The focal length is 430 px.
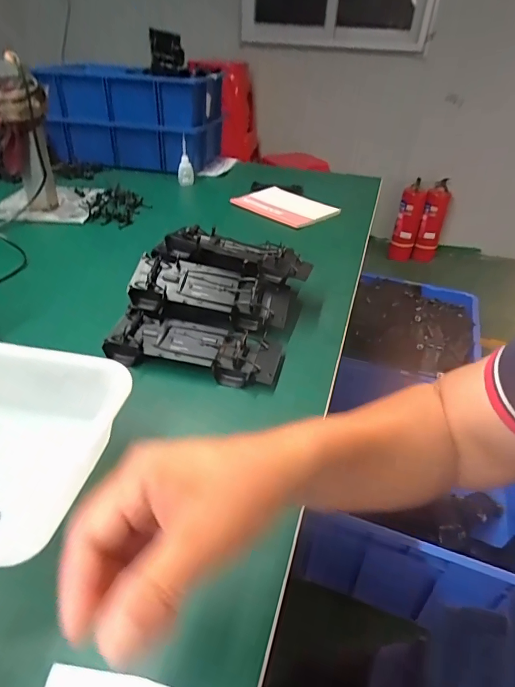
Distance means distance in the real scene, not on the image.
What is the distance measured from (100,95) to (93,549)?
113.8 centimetres

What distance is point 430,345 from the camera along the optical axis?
4.246 ft

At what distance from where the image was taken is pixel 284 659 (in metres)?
0.41

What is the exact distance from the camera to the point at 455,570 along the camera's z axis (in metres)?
0.78

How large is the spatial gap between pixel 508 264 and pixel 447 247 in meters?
0.35

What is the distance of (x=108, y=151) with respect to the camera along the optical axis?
3.659ft

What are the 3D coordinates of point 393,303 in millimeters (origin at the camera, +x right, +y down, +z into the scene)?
(455, -135, 1426)

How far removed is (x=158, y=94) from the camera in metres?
1.00

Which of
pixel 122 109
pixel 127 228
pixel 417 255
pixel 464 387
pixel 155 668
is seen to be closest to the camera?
pixel 155 668

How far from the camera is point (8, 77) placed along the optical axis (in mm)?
696

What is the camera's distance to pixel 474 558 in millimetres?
759

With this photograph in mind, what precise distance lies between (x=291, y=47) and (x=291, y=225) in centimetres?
199.0

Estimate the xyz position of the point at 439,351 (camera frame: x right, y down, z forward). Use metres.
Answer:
(0.550, 0.025, 1.290)

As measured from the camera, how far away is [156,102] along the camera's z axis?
101.8 centimetres

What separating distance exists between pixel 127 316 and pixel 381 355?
0.94m

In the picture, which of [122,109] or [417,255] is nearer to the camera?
[122,109]

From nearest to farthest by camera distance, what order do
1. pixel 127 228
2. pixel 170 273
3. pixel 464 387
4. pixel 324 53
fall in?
pixel 464 387 < pixel 170 273 < pixel 127 228 < pixel 324 53

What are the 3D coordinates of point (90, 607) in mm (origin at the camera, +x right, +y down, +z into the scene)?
(-73, 115, 186)

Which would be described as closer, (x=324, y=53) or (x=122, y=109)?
(x=122, y=109)

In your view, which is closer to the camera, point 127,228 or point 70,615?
point 70,615

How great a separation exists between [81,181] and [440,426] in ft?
3.38

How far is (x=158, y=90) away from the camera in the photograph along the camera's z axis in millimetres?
999

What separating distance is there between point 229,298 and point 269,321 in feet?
0.19
